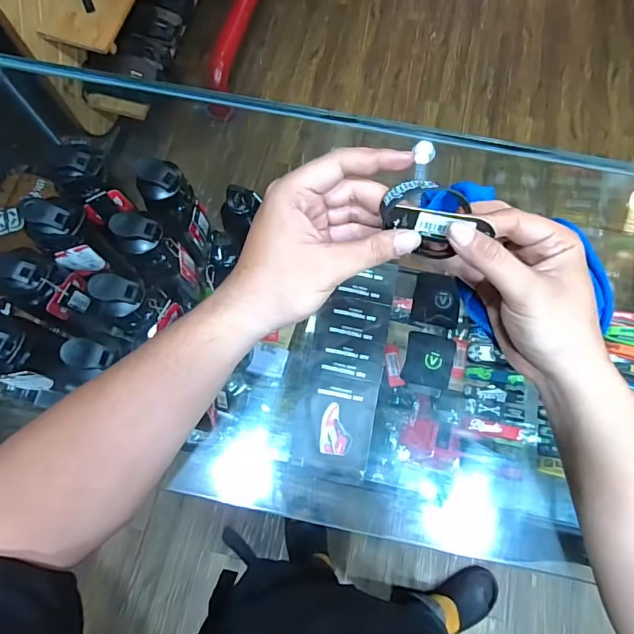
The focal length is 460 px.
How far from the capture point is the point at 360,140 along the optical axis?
1971 millimetres

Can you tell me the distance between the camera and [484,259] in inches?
12.03

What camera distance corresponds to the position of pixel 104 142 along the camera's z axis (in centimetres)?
177.6

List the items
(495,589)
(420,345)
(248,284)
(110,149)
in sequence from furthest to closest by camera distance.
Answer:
(110,149) > (495,589) > (420,345) > (248,284)

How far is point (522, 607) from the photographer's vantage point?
1.456 metres

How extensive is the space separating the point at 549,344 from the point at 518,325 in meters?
0.025

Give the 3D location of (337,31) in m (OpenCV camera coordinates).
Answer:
(0.103, -1.405, 2.178)

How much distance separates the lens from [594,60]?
212.2 cm

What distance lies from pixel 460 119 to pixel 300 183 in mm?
1984

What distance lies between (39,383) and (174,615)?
126.9 centimetres

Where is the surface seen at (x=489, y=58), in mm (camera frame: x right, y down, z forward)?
(828, -1239, 2113)

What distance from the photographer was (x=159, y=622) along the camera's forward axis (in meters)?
1.493

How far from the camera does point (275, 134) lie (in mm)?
1964

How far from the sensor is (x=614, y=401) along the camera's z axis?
31.2 centimetres

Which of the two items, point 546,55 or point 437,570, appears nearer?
point 437,570

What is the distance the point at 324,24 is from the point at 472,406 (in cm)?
218.8

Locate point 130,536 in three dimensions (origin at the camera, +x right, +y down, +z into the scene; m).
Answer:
(-0.602, 0.706, 1.554)

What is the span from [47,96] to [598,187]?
160.3 centimetres

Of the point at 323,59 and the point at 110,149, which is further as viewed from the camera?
the point at 323,59

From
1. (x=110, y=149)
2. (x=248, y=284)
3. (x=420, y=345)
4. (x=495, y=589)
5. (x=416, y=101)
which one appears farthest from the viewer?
(x=416, y=101)

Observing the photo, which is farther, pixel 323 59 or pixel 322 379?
pixel 323 59

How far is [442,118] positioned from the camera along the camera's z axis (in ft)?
6.604

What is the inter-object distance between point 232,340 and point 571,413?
0.248 meters
